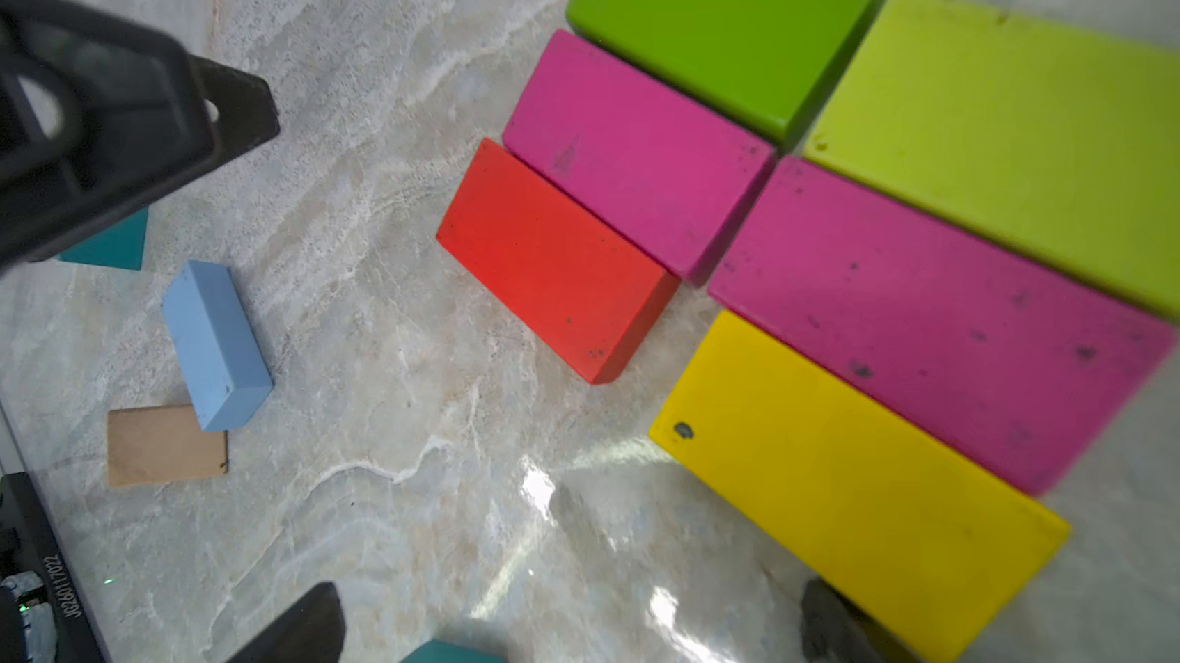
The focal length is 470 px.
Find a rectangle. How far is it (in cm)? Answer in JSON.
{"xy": [917, 533], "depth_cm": 7.9}
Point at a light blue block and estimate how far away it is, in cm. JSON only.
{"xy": [225, 373], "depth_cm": 17.3}
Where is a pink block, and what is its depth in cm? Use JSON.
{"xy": [1009, 359], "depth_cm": 7.4}
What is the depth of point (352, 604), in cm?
16.2
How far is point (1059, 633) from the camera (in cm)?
8.2
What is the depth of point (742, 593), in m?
0.106
